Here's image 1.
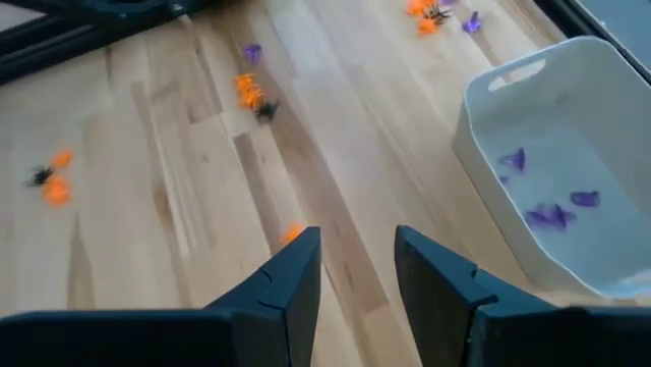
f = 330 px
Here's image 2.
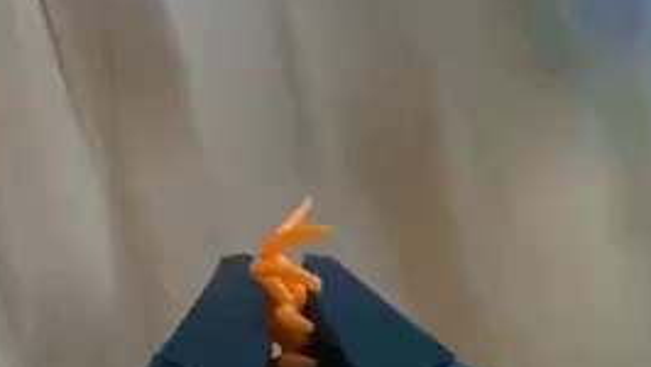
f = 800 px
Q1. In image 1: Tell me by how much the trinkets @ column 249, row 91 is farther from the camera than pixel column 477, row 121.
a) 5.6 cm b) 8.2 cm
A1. a

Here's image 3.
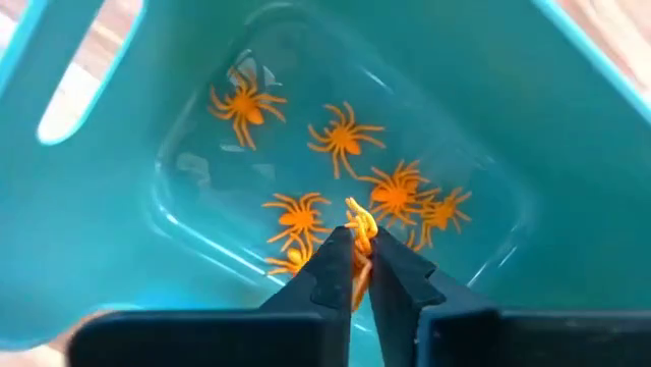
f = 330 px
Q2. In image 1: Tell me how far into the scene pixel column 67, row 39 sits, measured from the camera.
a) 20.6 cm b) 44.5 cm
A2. b

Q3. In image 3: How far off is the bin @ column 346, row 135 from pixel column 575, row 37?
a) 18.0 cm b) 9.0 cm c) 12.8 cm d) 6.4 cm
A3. b

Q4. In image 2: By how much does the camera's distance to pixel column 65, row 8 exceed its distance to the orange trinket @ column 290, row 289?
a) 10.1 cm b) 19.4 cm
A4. b

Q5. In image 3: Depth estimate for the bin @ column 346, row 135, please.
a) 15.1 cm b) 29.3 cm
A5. a

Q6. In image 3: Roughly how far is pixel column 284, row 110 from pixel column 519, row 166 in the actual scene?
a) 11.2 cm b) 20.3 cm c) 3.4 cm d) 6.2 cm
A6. a

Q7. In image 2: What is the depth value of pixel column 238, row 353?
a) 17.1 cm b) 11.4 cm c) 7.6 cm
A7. c

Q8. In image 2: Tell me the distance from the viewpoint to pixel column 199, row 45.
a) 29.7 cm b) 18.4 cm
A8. a

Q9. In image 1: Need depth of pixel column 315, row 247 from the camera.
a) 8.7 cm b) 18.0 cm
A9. a

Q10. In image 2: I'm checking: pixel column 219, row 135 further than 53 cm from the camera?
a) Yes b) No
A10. b

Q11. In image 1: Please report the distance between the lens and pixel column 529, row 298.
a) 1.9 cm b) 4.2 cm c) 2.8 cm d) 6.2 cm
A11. d

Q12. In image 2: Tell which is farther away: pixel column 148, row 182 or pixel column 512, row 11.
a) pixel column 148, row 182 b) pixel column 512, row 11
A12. b

